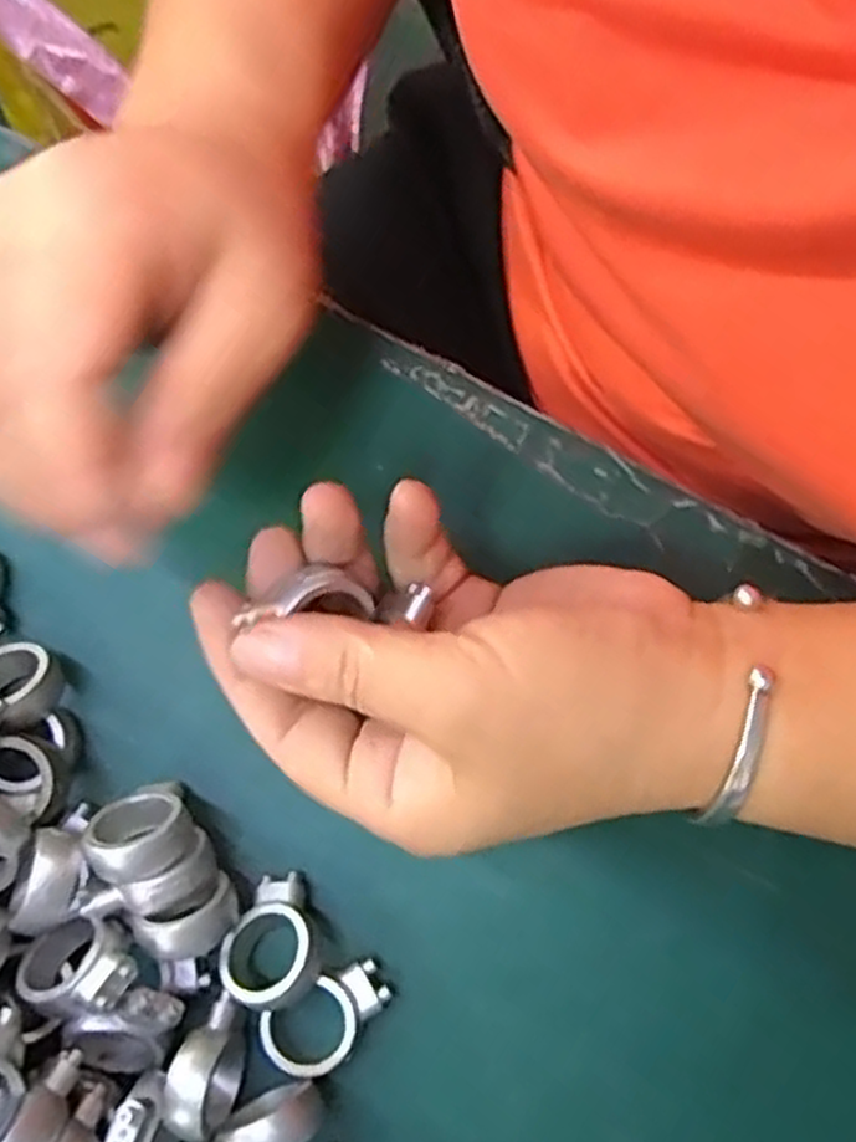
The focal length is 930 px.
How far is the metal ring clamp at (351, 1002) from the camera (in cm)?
24.5
